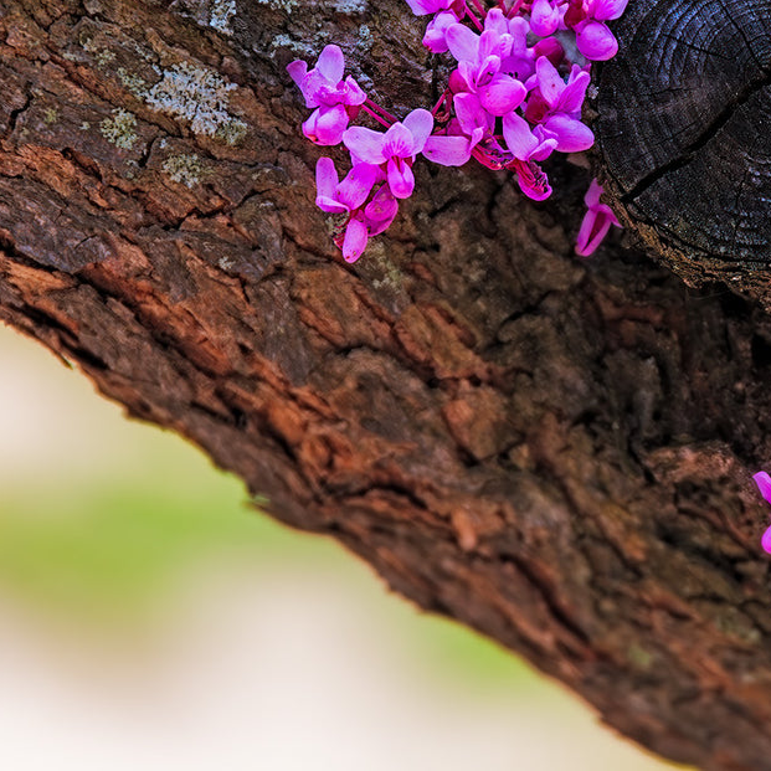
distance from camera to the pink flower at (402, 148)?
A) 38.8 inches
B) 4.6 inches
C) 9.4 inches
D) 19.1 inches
C)
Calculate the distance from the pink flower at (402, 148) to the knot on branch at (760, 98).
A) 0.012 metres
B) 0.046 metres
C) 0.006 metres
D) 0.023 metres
B)
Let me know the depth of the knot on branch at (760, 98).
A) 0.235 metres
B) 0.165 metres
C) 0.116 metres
A)
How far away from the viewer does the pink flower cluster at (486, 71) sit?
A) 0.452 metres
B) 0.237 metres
B)
